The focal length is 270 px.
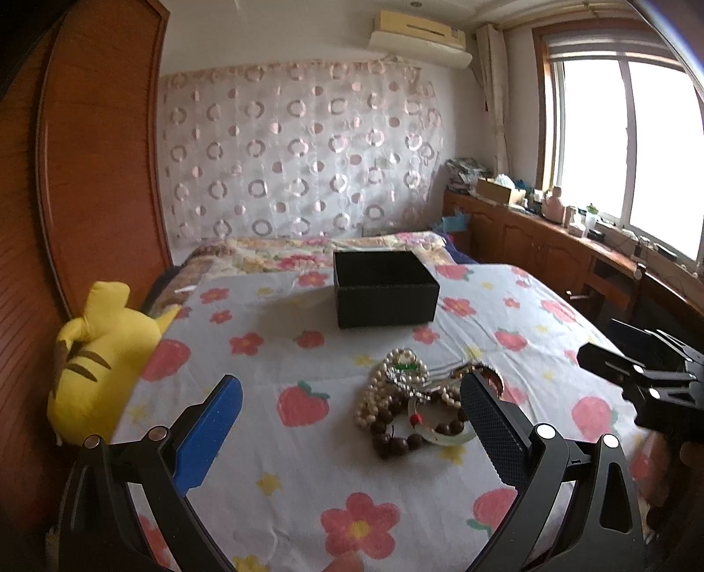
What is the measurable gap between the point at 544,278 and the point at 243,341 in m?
1.605

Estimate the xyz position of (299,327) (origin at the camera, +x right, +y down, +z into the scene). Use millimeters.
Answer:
(-66, 35, 338)

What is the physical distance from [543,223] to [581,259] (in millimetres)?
378

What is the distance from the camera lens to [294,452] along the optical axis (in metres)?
0.189

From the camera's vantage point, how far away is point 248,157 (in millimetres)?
1721

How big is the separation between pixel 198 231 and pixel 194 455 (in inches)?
88.71

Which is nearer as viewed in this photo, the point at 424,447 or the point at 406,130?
the point at 424,447

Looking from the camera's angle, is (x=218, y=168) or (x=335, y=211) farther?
(x=335, y=211)

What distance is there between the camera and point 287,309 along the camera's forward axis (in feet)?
1.230

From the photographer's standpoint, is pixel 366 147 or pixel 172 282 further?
pixel 366 147

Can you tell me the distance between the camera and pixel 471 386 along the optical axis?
0.095 metres

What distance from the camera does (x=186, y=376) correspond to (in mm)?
250

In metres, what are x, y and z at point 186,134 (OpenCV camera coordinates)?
(-1.248, -1.252, 1.484)

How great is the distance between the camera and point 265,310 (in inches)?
14.63

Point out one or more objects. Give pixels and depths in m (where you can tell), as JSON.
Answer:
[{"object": "yellow plush toy", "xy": [104, 352]}, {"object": "small green stone", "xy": [407, 366], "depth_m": 0.270}, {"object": "open black box", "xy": [385, 288], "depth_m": 0.313}, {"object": "flowered cloth", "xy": [308, 484], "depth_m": 0.165}]

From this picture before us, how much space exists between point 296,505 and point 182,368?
0.202 meters

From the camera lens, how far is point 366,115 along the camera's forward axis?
5.712 ft

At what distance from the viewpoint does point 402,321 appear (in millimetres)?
341
